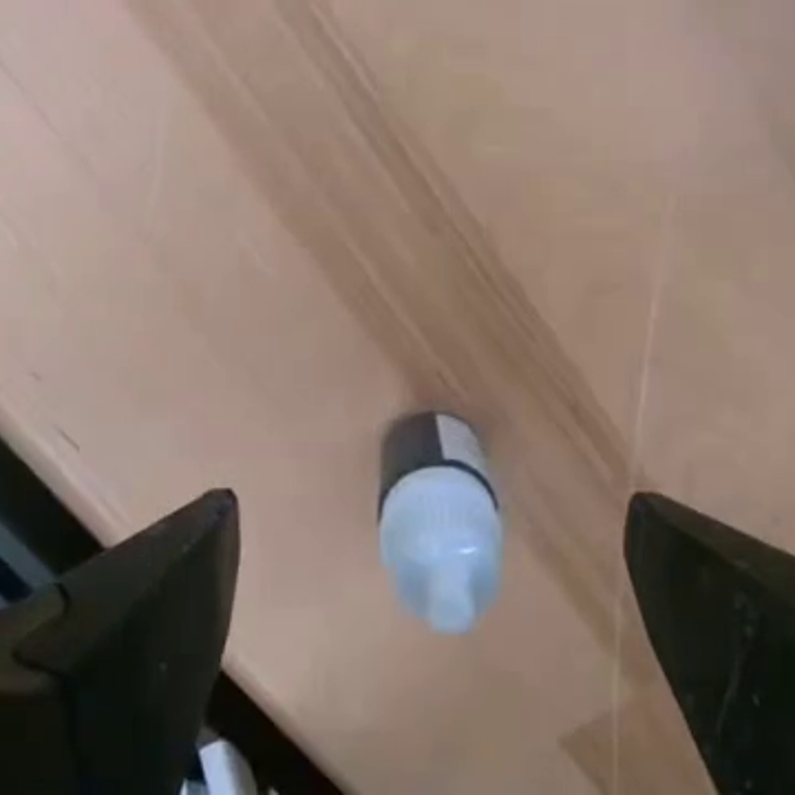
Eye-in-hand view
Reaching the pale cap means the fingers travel 0.3 centimeters to the left, 1.0 centimeters up and 1.5 centimeters back.
